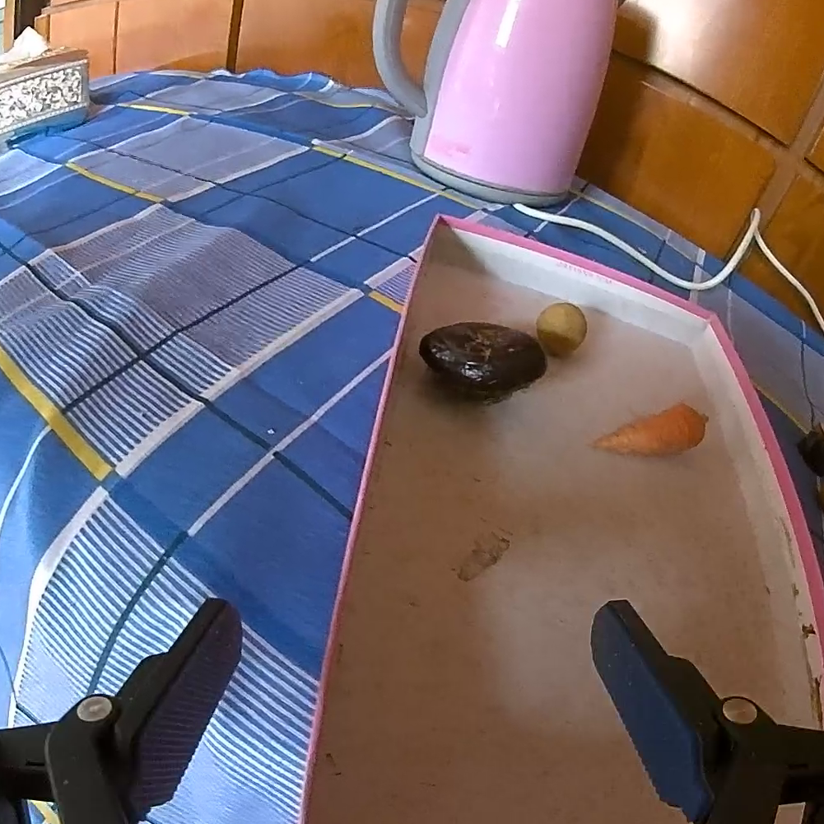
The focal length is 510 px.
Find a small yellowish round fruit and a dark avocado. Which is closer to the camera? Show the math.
Small yellowish round fruit: at (561, 328), depth ≈ 23.5 cm
Dark avocado: at (481, 360), depth ≈ 18.9 cm
Depths: 18.9 < 23.5
Closer to the camera: dark avocado
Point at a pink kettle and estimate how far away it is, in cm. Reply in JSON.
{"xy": [510, 55], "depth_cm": 27.6}
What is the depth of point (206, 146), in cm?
35.9
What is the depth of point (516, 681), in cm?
14.5
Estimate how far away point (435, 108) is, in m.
0.329
